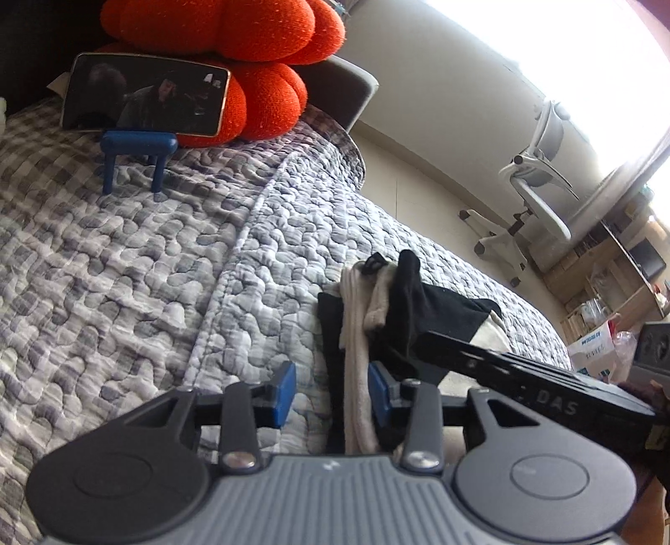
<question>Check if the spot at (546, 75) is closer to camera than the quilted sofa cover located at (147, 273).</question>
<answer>No.</answer>
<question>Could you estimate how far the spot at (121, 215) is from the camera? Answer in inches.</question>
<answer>Its depth is about 9.1 inches.</answer>
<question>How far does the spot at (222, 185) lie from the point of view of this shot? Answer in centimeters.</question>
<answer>Looks like 30.4 centimeters.</answer>
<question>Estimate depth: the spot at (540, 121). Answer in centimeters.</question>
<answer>Maybe 124.7 centimeters.</answer>
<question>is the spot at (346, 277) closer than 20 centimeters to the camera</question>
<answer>No.</answer>
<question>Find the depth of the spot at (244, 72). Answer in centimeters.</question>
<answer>It's 32.7 centimeters away.</answer>
